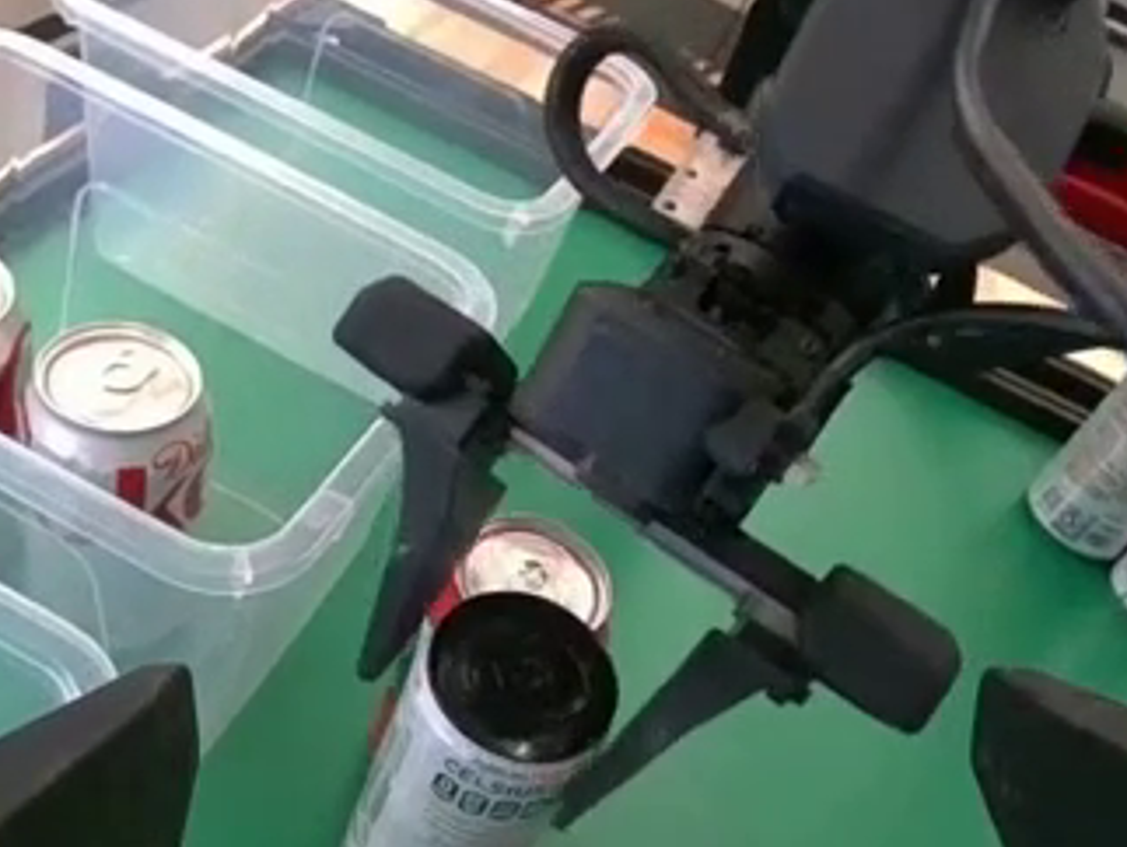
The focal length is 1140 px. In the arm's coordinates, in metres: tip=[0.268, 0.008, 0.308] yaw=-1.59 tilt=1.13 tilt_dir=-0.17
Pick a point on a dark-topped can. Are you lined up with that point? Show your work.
Dark-topped can: pixel (474, 775)
Where the gripper would land if lowered vertically: below the image
Offset right in the image ≈ 0.036 m
Offset up in the image ≈ 0.095 m
Image right, in the arm's axes = (cos(yaw), sin(yaw)) = (cos(-1.59), sin(-1.59)) = (-0.019, -1.000)
Image up, in the arm's axes = (-sin(yaw), cos(yaw)) = (1.000, -0.019)
Move = offset right × image right + offset up × image up = 0.036 × (-0.019, -1.000) + 0.095 × (1.000, -0.019) = (0.094, -0.038) m
New position = tip + move = (0.268, 0.008) + (0.094, -0.038) = (0.362, -0.030) m
Length of the move = √(0.094² + (-0.038)²) = 0.101 m
Lined up (within 0.02 m)? 0.101 ≥ 0.02, so no
